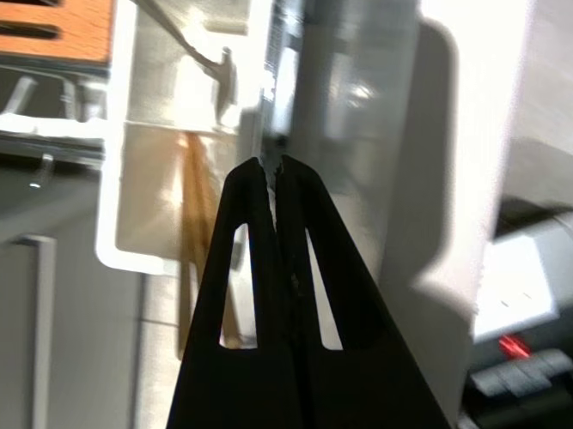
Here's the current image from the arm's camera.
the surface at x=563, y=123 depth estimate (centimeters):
89.2
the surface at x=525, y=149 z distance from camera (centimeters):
90.2
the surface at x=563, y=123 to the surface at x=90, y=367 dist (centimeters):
76.3
